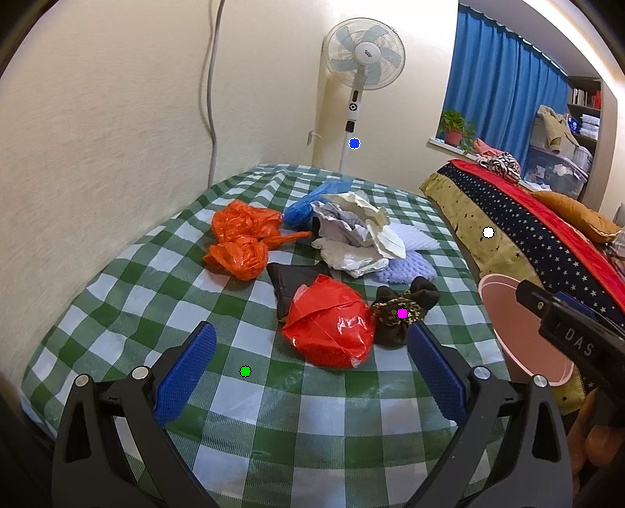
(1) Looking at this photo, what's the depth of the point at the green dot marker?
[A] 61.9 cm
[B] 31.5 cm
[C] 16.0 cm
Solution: [C] 16.0 cm
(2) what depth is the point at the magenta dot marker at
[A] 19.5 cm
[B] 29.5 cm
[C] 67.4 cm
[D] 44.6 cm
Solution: [A] 19.5 cm
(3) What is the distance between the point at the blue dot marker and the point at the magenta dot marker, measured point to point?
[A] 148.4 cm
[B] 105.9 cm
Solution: [A] 148.4 cm
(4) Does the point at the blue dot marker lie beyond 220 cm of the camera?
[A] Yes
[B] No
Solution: [B] No
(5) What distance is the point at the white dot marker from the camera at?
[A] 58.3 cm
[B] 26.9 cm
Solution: [A] 58.3 cm
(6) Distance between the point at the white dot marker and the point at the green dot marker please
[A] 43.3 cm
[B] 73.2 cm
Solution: [B] 73.2 cm
